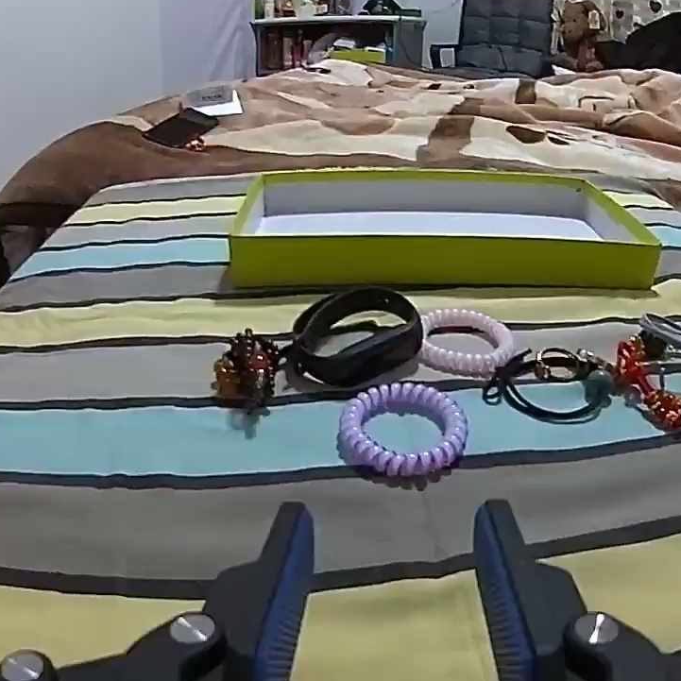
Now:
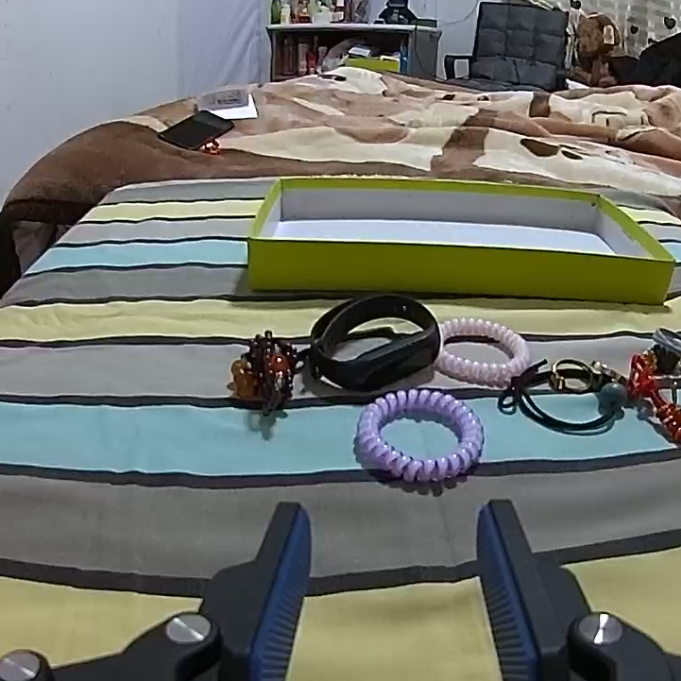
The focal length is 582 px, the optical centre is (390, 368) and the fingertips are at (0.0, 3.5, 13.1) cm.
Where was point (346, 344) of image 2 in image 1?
[328, 339]
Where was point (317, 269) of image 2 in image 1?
[301, 264]
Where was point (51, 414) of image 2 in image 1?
[36, 419]
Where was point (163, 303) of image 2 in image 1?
[147, 304]
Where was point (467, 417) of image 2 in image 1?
[450, 410]
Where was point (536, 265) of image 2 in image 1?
[521, 253]
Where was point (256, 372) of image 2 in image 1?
[238, 370]
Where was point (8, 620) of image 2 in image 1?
out of view
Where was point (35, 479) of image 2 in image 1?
[21, 485]
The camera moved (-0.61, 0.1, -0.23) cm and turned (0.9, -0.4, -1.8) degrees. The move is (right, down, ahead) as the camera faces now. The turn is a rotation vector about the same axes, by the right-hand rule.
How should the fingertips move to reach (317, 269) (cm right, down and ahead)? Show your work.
Same point in image 1: (301, 264)
Lens distortion: too large to triangulate
Depth ~ 34.4 cm
Right of the camera = (x - centre x) * depth / focal length = (317 - 390) * 34.4 / 582 = -4.3 cm
Down from the camera = (y - centre y) * depth / focal length = (269 - 368) * 34.4 / 582 = -5.9 cm
From the fingertips = (right, down, depth) - fingertips = (-4.3, -5.9, 34.4) - (0.0, 3.5, 13.1) = (-4.3, -9.4, 21.3) cm
Is that point where the fingertips would close? no
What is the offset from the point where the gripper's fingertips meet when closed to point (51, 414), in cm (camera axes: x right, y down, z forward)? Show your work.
Same point in image 1: (36, 419)
Lens distortion: too large to triangulate
Depth ~ 23.8 cm
Right of the camera ~ -15.8 cm
Down from the camera ~ 2.1 cm
From the fingertips = (right, down, depth) - fingertips = (-15.8, 2.1, 23.8) - (0.0, 3.5, 13.1) = (-15.8, -1.4, 10.7) cm
Is that point where the fingertips would close? no
